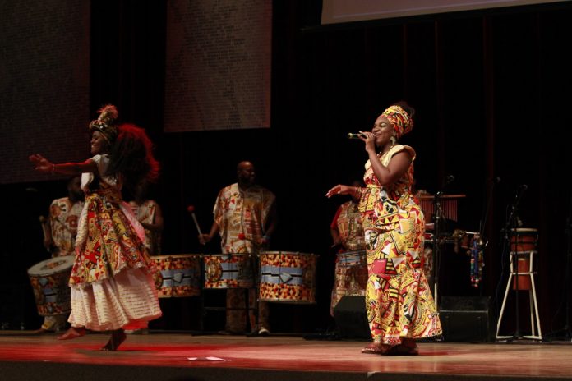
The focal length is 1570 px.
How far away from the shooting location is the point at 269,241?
570 inches

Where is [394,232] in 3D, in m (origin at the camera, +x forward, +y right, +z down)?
(8.24, 0.57, 0.22)

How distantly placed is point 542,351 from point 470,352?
0.57 meters

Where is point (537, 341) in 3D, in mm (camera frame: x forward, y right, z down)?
(12141, 1937, 1164)

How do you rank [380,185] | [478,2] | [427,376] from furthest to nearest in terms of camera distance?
[478,2] → [380,185] → [427,376]

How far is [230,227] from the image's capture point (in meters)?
14.3

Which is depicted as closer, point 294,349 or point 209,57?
point 294,349

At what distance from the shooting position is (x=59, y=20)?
56.3ft

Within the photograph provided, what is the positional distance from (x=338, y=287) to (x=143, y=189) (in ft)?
8.19

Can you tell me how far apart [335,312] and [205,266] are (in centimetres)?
167

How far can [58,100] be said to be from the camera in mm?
17018

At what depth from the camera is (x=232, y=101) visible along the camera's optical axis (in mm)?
15335

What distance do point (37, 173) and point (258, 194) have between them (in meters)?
3.60

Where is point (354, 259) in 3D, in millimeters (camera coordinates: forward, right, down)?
(12894, 562, 569)

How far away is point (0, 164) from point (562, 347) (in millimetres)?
8366

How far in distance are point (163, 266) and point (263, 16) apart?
298cm

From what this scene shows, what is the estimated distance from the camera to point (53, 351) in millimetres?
9207

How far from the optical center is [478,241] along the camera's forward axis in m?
12.3

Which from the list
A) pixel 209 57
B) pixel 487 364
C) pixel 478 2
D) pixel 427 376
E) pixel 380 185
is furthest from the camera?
pixel 209 57

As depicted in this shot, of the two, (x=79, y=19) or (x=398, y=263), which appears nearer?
(x=398, y=263)

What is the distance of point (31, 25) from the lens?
57.0ft

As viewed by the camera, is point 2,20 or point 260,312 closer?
point 260,312

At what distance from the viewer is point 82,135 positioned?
54.8 feet
